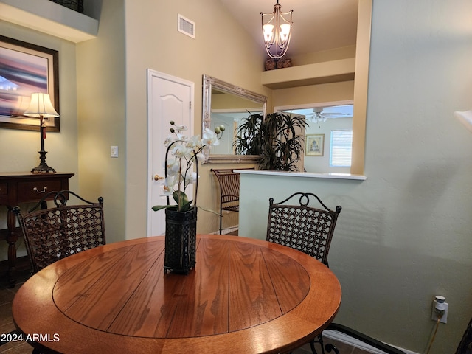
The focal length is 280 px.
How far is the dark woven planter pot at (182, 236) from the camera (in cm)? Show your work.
Endpoints: (181, 211), (179, 273)
Real size: about 23.4 cm
Size in the image = sqrt((181 - 179)^2 + (273 - 211)^2) = 62 px
Depth = focal length * real size / size in the image = 280 * 23.4 / 62 = 105.7 cm
